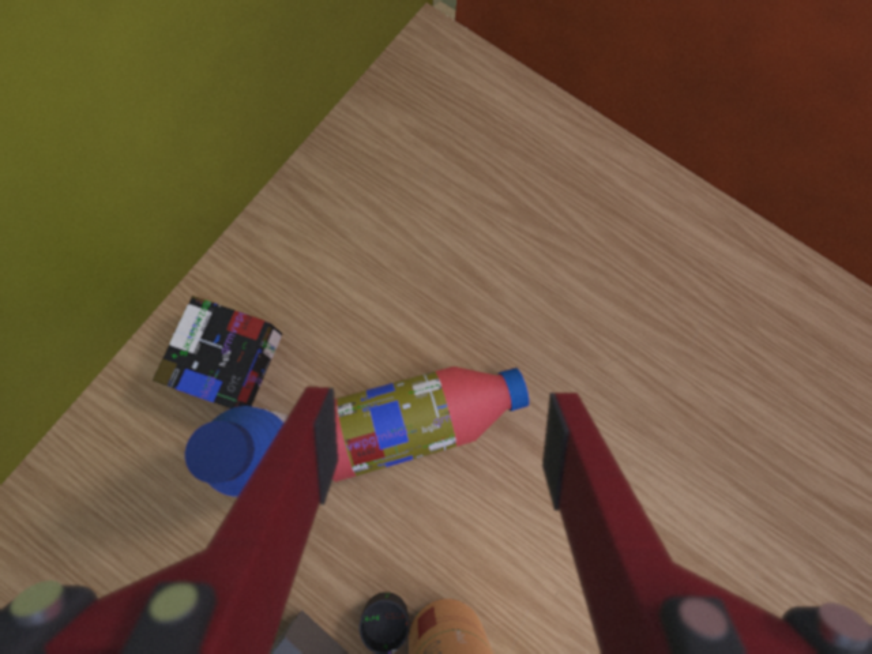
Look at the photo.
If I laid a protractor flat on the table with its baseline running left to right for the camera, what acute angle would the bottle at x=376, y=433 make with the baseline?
approximately 16°
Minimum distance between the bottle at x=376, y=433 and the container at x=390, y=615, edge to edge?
approximately 0.084 m
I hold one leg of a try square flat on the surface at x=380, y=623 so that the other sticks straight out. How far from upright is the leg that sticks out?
approximately 0°
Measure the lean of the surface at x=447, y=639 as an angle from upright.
approximately 0°
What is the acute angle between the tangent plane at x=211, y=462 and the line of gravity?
approximately 90°
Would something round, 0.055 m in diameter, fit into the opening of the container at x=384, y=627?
no
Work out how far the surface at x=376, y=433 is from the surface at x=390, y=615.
approximately 0.134 m
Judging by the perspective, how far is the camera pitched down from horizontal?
approximately 77°
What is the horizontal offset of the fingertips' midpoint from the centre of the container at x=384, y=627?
approximately 0.125 m
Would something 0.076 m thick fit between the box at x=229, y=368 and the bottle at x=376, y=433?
no
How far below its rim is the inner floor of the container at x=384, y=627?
approximately 0.016 m
